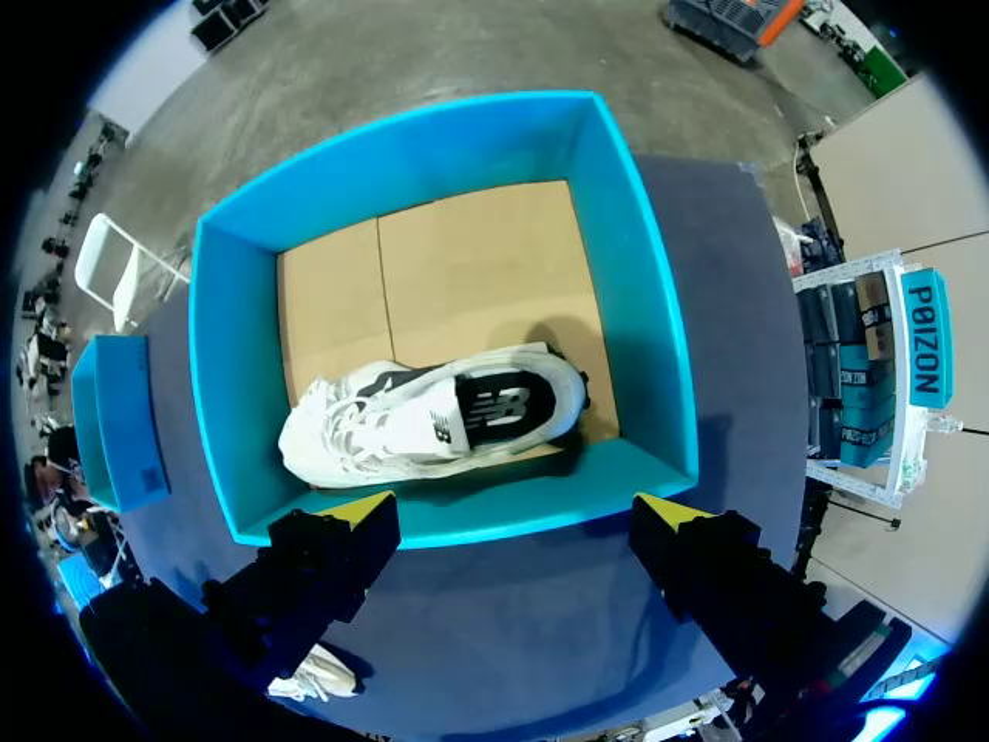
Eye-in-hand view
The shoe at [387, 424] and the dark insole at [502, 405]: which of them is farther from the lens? The dark insole.
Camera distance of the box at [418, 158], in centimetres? 22.5 cm.
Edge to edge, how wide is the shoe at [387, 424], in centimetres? 8.0 cm.
